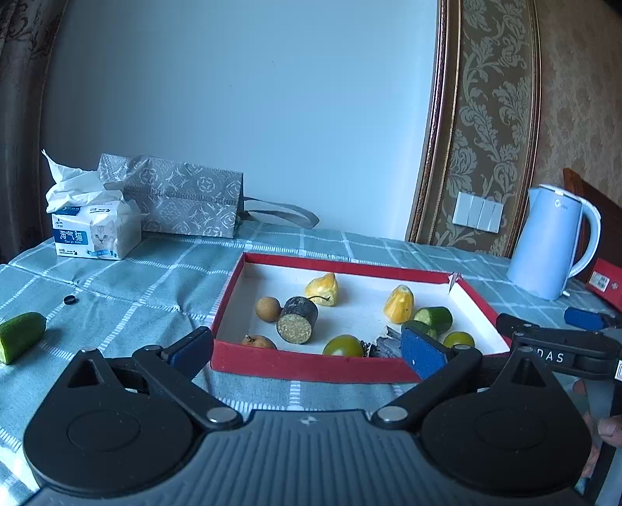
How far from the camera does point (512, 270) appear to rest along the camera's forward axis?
0.524 m

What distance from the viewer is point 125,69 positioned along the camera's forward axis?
59.6cm

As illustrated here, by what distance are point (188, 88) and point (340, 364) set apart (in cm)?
77.9

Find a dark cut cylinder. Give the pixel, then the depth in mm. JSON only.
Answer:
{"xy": [297, 325], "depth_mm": 254}

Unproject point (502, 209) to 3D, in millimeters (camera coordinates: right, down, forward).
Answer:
(569, -147, 706)

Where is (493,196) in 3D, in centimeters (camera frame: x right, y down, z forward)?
(53.4, -18.1, 69.8)

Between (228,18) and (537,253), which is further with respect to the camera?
(228,18)

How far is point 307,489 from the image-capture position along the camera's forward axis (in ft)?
0.128

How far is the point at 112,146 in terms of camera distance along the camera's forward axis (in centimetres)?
67.9

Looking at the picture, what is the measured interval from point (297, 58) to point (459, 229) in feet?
2.090

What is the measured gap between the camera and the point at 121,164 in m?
0.423

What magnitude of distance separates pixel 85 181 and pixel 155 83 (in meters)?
0.507

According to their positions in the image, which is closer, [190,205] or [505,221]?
[190,205]

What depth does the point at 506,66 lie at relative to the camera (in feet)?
1.828

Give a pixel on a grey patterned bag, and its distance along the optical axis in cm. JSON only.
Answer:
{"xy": [178, 202], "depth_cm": 46.1}

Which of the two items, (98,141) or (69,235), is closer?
(69,235)

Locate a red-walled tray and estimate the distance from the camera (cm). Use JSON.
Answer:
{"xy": [311, 366], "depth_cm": 20.7}

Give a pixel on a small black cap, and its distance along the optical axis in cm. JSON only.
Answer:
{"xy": [70, 300], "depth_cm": 24.1}

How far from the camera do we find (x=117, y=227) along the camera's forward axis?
336 mm

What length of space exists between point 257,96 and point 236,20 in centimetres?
25.2

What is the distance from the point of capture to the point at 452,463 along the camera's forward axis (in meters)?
0.041

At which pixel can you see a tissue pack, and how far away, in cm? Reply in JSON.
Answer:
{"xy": [93, 229], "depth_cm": 32.2}
